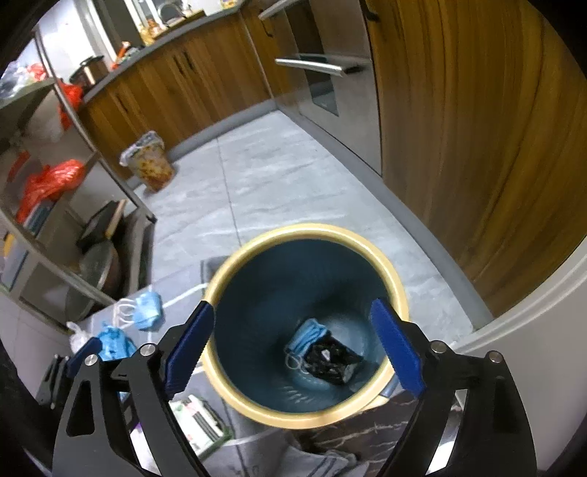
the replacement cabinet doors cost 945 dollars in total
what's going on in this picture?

a gripper is held over a round, dark-lined bin with a few crumpled items in it, in a kitchen with wooden cabinets and a metal shelf.

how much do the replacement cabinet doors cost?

they cost 945 dollars in total.

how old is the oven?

can't tell from the photo

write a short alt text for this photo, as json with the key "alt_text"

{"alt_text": "a round bin with crumpled blue and black items inside, on a kitchen floor between two black gripper jaws"}

closest to cam between the crumpled blue wad @ (113, 343) and the blue face mask @ (306, 337)? Tell me briefly.

The crumpled blue wad is nearer.

